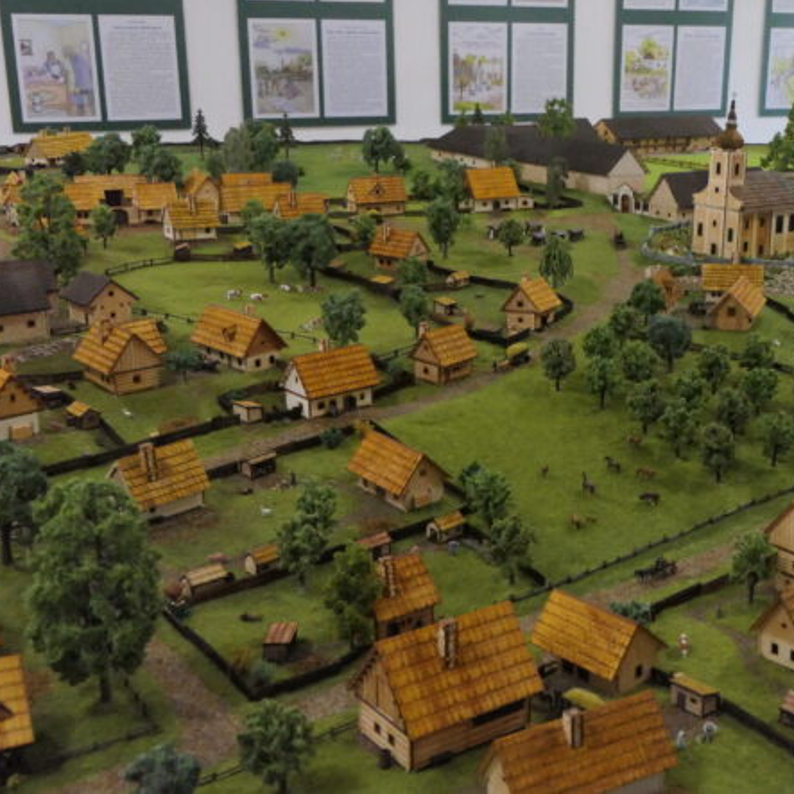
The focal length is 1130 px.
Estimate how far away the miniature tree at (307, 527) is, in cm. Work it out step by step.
Opposite edges: (331, 487), (287, 570)
True size ≈ 10.6 cm
Apparent size = √((331 − 287)² + (570 − 487)²) = 94 px
Distance = focal length × true size ÷ apparent size = 1130 × 10.6 ÷ 94 = 127.4 cm
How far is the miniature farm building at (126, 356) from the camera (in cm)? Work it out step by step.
Opposite edges: (73, 356), (165, 356)
True size ≈ 15.3 cm
Apparent size = 165 − 73 = 92 px
Distance = focal length × true size ÷ apparent size = 1130 × 15.3 ÷ 92 = 187.9 cm
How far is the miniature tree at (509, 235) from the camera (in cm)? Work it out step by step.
Opposite edges: (509, 218), (509, 257)
True size ≈ 8.0 cm
Apparent size = 257 − 218 = 39 px
Distance = focal length × true size ÷ apparent size = 1130 × 8.0 ÷ 39 = 231.8 cm
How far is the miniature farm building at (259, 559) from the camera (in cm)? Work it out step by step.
Opposite edges: (243, 567), (279, 551)
True size ≈ 4.0 cm
Apparent size = √((279 − 243)² + (567 − 551)²) = 39 px
Distance = focal length × true size ÷ apparent size = 1130 × 4.0 ÷ 39 = 115.9 cm
